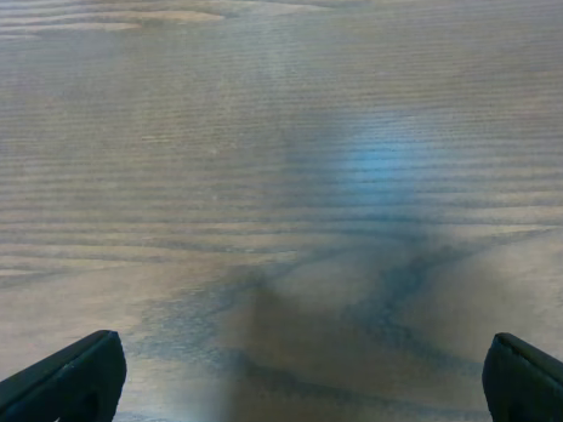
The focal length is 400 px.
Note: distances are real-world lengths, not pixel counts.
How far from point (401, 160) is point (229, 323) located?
0.128m

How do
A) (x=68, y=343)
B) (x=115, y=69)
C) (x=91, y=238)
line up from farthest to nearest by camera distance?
(x=115, y=69) > (x=91, y=238) > (x=68, y=343)

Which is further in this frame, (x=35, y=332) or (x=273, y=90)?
(x=273, y=90)

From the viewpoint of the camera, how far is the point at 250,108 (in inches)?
9.75

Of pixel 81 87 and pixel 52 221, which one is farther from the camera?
pixel 81 87

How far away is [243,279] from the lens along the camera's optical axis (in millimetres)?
202

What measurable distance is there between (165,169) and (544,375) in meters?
0.210

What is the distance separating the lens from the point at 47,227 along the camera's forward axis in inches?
8.97

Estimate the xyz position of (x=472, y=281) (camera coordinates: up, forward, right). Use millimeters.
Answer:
(-35, 188, 94)

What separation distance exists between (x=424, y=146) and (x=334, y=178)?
5.6cm

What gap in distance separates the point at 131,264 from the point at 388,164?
0.494ft

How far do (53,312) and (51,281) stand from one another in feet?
0.055

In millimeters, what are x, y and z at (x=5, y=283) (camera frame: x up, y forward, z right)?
(-39, 216, -147)

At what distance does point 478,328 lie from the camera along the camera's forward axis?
179 millimetres

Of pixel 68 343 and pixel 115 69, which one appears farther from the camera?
pixel 115 69

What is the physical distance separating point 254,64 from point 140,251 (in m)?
0.141

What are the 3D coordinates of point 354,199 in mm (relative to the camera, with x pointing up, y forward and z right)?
(6, 213, 40)

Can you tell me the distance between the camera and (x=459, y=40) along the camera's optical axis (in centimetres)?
25.3

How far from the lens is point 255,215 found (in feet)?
0.709

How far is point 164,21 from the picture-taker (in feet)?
0.953

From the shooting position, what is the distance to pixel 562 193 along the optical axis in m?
0.201

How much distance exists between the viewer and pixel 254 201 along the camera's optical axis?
220 millimetres

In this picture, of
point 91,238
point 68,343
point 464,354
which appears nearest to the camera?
point 464,354
